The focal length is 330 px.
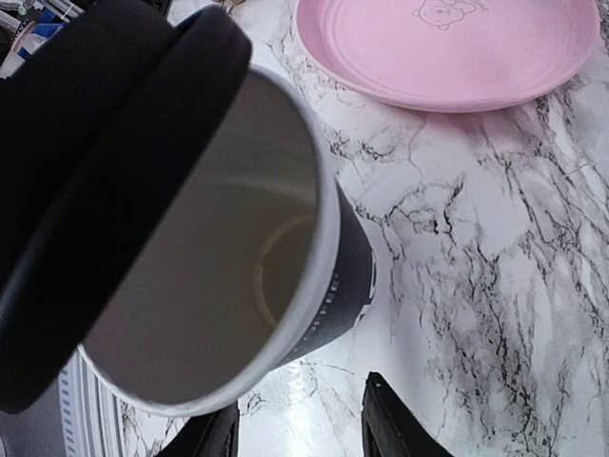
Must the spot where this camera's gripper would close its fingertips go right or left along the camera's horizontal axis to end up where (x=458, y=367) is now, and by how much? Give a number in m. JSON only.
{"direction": "right", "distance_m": 0.071}

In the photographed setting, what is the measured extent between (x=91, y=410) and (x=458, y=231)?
0.315 metres

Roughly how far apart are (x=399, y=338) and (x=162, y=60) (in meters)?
0.142

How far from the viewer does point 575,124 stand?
12.4 centimetres

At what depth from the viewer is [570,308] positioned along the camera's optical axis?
0.355ft

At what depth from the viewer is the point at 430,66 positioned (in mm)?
165

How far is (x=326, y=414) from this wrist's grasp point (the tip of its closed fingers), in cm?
6.6

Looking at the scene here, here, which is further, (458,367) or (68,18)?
(68,18)

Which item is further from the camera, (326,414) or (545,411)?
(326,414)

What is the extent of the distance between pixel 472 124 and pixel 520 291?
0.088m

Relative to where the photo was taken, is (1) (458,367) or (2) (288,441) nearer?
(1) (458,367)

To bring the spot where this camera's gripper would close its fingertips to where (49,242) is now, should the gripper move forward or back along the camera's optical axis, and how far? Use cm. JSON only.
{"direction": "back", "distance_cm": 6.1}

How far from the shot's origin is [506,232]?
0.131 metres

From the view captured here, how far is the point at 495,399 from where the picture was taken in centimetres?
11.3

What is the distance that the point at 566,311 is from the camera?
0.109m

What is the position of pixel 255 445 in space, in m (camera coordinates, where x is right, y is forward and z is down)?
(-0.023, 0.154, 0.122)

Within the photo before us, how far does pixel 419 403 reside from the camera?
0.128 m

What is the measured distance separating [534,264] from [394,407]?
102 mm

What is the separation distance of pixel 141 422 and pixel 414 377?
192 mm

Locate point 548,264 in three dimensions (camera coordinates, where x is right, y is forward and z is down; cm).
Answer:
(11.5, 11.8, 1.7)

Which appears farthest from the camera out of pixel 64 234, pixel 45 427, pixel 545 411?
pixel 45 427

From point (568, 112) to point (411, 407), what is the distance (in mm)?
171

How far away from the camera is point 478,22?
15.7cm

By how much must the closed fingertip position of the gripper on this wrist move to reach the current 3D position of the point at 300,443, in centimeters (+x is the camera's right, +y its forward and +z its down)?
(0.1, 5.1, 6.0)

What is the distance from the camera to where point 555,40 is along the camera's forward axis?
0.129 metres

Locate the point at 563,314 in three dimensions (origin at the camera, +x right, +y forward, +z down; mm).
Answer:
(119, 109, 40)

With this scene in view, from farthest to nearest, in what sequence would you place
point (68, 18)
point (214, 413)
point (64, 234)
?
point (68, 18)
point (214, 413)
point (64, 234)
